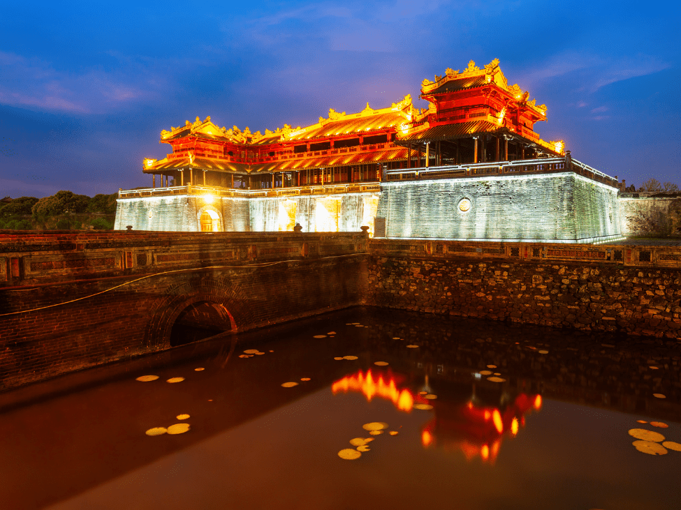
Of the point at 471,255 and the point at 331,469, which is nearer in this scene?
the point at 331,469

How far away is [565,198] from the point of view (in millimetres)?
17297

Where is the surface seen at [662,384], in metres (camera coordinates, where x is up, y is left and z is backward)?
(-2.71, -6.75, -9.06)

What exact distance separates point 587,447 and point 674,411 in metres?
2.63

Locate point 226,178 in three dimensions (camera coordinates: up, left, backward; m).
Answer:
(6.18, 9.24, -35.06)

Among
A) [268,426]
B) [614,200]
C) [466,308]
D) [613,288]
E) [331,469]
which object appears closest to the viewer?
[331,469]

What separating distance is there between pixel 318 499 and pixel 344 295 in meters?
11.2

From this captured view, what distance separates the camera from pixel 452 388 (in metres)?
8.74

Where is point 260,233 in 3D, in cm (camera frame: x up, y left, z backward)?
(65, 238, -1291)

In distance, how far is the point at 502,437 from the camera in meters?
6.72

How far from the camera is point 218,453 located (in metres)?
6.12

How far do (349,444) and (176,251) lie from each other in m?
6.47

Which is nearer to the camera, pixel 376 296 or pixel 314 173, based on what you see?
pixel 376 296

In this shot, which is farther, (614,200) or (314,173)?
(314,173)

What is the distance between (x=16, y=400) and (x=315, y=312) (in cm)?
881

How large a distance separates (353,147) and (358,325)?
19177 millimetres

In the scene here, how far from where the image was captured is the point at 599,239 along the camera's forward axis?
1986cm

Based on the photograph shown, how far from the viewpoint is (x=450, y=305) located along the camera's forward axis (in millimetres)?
15312

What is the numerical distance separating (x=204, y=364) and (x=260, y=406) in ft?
8.54

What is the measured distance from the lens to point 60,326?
832cm

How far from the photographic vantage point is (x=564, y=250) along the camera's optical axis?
13391 mm

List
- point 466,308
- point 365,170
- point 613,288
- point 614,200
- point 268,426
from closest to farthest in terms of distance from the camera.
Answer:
point 268,426 < point 613,288 < point 466,308 < point 614,200 < point 365,170

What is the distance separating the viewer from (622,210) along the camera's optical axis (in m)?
24.9
